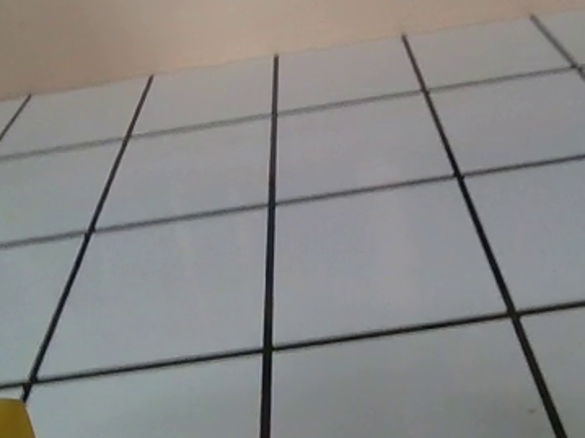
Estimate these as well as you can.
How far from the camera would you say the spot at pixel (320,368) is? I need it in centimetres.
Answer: 25.2
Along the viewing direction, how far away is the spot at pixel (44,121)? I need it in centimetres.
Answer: 47.7
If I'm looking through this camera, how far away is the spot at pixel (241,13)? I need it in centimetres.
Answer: 48.1
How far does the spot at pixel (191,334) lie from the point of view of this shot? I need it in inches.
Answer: 11.0
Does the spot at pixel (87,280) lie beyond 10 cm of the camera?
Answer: yes
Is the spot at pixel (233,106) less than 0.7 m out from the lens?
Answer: yes
